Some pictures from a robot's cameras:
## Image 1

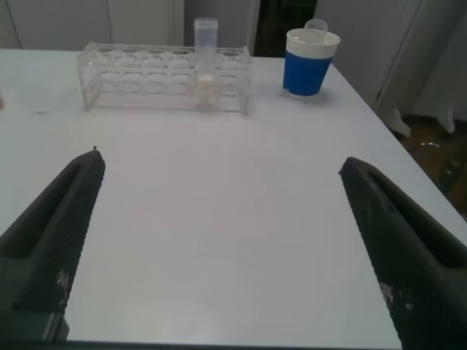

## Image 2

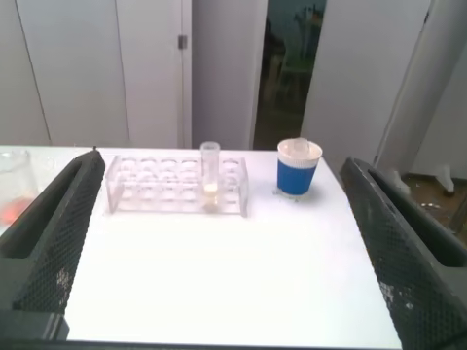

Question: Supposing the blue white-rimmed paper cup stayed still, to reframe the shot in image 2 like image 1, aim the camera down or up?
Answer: down

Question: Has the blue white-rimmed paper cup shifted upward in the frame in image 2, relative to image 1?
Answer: no

